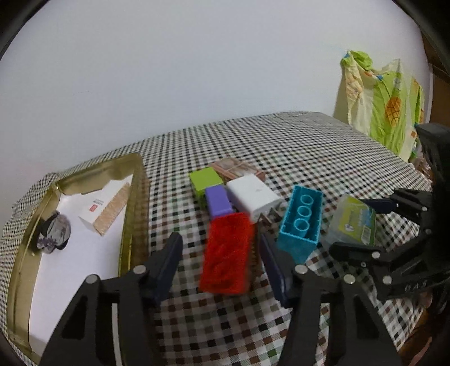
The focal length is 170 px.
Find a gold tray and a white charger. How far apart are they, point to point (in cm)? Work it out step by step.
Gold tray: pixel (132, 203), depth ≈ 15.0 cm
White charger: pixel (251, 194), depth ≈ 16.1 cm
Offset across the image ≈ 11.3 cm
Depth offset = 16.1 - 15.0 = 1.1 cm
Straight-line distance = √(offset across the image² + depth offset²) = √(11.3² + 1.1²) = 11.4 cm
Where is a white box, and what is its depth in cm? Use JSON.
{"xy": [104, 208], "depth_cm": 17.1}
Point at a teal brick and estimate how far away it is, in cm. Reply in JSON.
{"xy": [301, 222], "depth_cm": 12.7}
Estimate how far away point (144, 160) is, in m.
0.32
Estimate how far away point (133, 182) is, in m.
0.17
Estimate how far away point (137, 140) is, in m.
0.41
